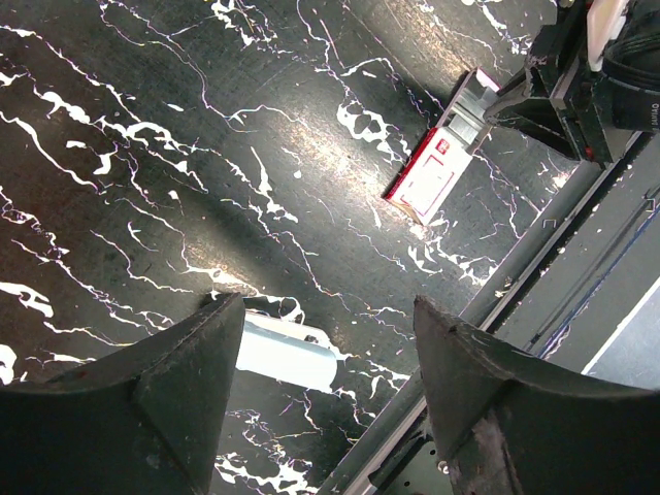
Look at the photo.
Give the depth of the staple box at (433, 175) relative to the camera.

~32 cm

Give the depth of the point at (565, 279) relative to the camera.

~39 cm

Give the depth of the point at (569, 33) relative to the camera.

~19 cm

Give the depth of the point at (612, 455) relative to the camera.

~5 cm

